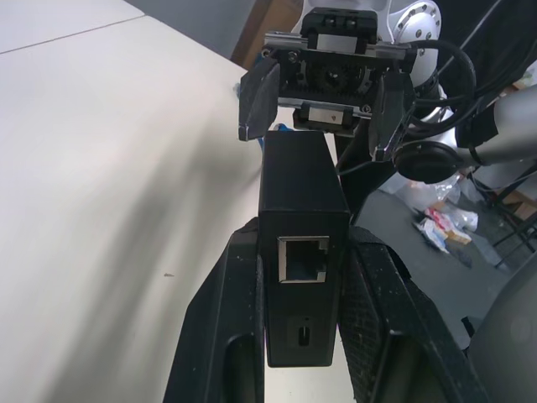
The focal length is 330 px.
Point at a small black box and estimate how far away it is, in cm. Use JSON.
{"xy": [304, 216], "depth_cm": 7.4}
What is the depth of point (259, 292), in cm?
6.6
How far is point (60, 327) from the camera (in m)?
0.191
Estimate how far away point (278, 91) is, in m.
0.183
